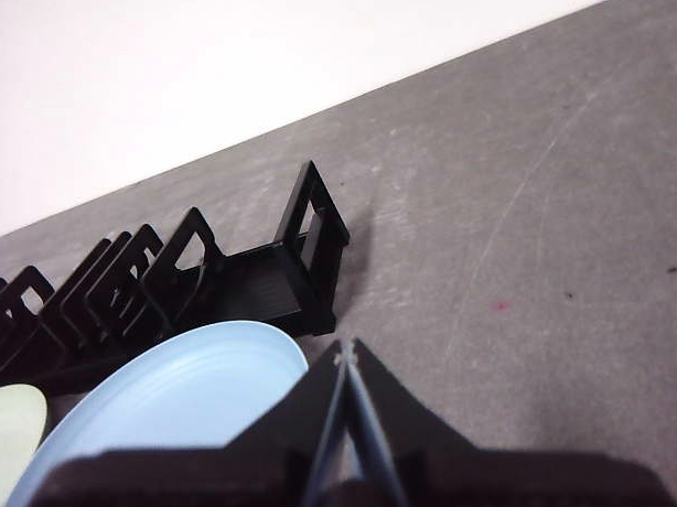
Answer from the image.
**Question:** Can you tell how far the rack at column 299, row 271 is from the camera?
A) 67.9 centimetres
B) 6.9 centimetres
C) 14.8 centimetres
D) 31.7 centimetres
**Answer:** D

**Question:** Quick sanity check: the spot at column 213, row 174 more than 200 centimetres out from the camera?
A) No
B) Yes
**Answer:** A

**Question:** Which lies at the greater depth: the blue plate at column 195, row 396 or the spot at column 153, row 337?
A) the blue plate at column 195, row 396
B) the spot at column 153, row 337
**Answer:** B

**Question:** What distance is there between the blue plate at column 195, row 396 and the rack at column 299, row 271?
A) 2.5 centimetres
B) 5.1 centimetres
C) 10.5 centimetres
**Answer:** C

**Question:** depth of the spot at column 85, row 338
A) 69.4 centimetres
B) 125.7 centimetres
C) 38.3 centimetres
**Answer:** C

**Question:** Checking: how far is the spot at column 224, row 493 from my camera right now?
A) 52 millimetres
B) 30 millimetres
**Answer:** A

